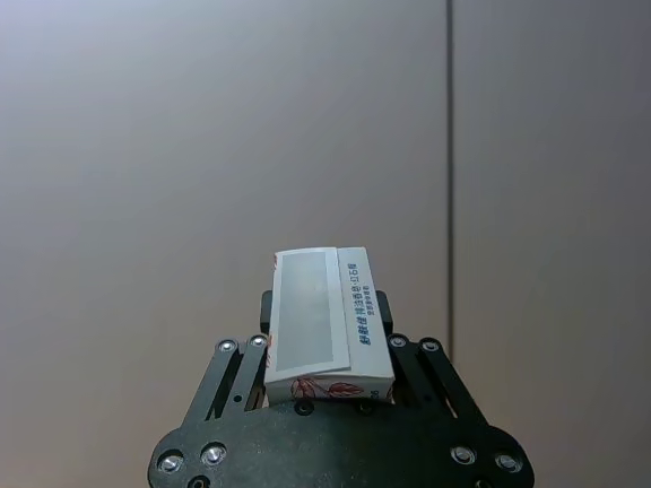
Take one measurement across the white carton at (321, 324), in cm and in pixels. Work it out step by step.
Real span ≈ 3.6 cm
Edge pixels: (270, 326), (381, 322)
Apparent span = √((381 - 270)² + (326 - 322)²) = 111 px
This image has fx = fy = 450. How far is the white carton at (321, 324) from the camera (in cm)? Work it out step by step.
Depth = focal length · real span / apparent span = 450 · 3.6 / 111 = 14.6 cm
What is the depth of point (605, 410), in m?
0.390
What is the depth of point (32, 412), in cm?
47.0
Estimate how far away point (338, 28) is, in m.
0.426
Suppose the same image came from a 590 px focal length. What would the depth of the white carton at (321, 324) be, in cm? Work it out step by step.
Depth = focal length · real span / apparent span = 590 · 3.6 / 111 = 19.1 cm
